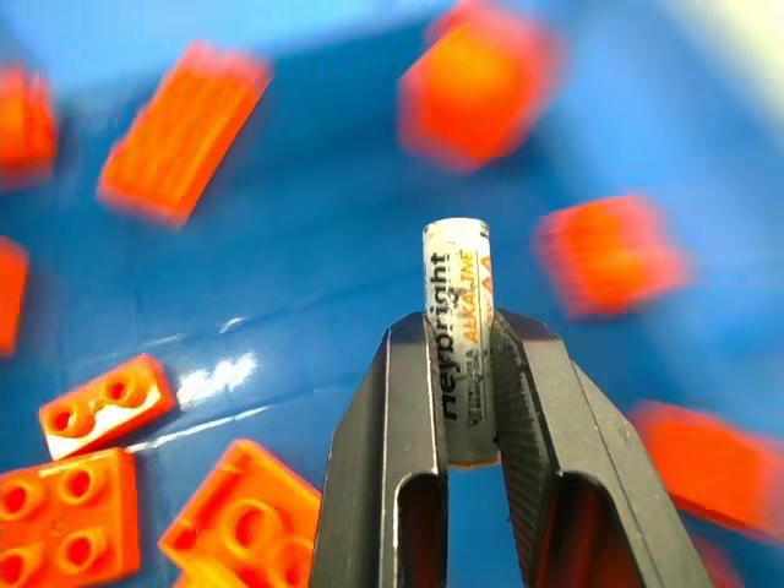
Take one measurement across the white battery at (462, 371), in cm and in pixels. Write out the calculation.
Physical size ≈ 4.8 cm
Edges: (455, 218), (467, 466)
Size in pixels = √((467 - 455)² + (466 - 218)²) = 248 px
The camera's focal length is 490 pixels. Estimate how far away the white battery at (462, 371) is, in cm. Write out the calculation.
Distance from the camera = focal length × physical size / size in pixels = 490 × 4.8 / 248 = 9.5 cm
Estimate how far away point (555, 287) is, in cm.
14.6
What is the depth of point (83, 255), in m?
0.162
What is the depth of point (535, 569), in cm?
6.7
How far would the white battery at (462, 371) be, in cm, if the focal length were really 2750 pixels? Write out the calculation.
Distance from the camera = focal length × physical size / size in pixels = 2750 × 4.8 / 248 = 53.2 cm
